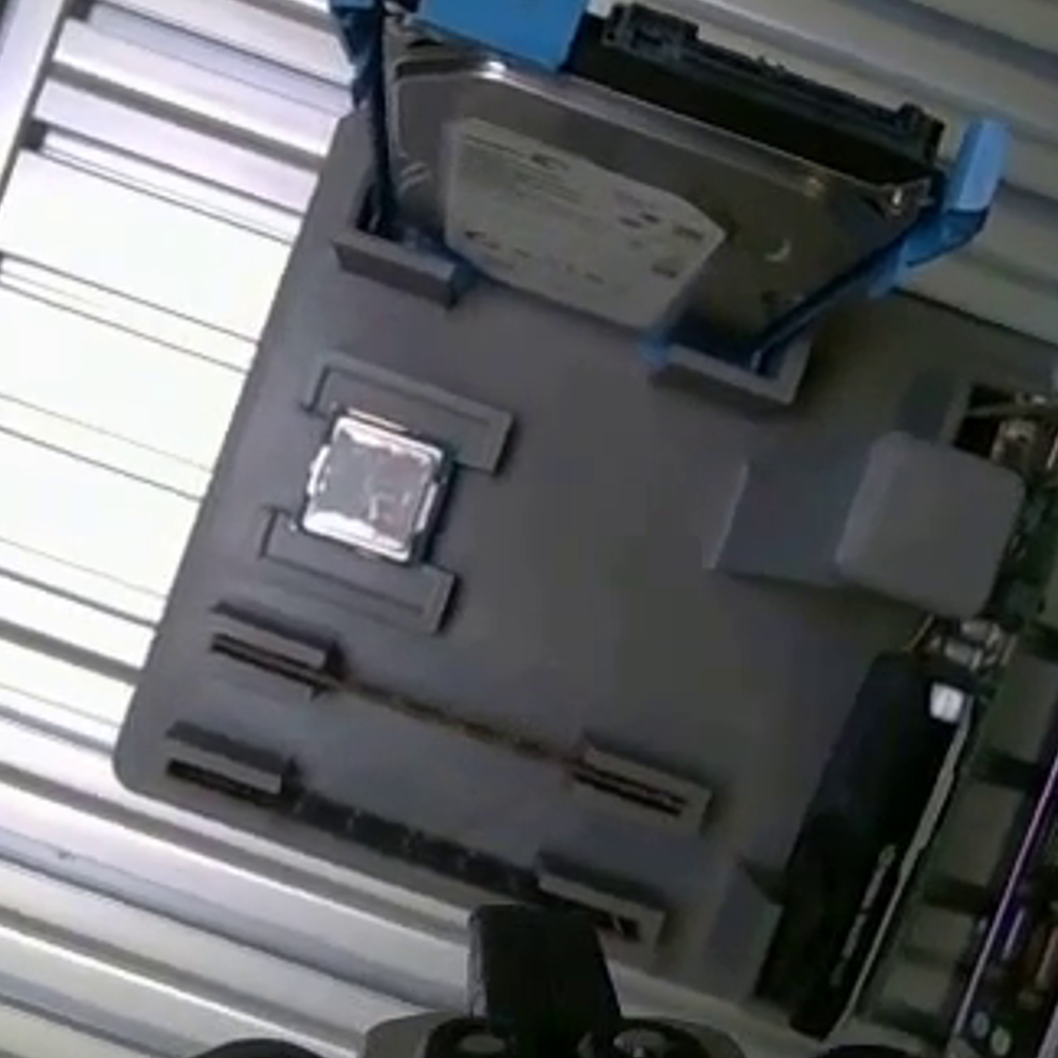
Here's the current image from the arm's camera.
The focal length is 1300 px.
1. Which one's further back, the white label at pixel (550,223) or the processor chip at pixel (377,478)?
processor chip
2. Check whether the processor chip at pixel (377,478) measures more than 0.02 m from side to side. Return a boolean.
True
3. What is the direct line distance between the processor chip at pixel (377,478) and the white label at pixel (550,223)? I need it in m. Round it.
0.09
